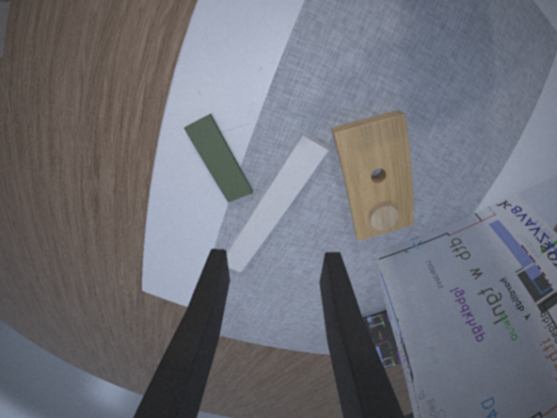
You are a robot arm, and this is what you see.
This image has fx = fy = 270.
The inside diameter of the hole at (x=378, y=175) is 0.5 inches.
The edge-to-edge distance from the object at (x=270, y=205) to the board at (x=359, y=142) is 0.3 inches.
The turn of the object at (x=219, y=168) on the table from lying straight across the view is 67 deg.
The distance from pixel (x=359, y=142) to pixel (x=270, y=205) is 3.4 inches.
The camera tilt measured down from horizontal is 55 deg.
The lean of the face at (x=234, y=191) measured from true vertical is 90 deg.
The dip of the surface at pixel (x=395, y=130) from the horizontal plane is 0 deg.
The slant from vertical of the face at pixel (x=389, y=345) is 41 deg.
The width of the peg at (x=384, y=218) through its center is 1.0 inches.
